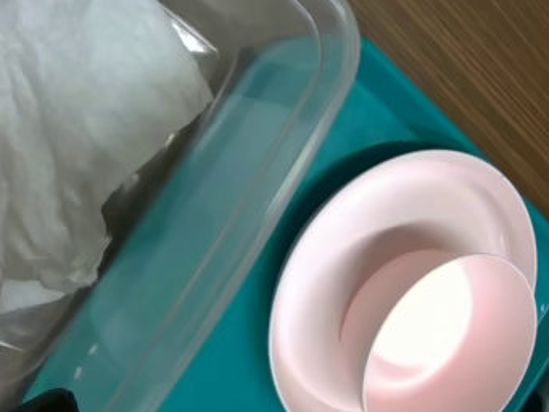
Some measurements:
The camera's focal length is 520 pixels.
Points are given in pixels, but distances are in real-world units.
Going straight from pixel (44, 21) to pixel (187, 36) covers 0.064 m.
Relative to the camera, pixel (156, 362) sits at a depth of 0.159 m.
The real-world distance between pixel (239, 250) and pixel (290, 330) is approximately 0.139 m.
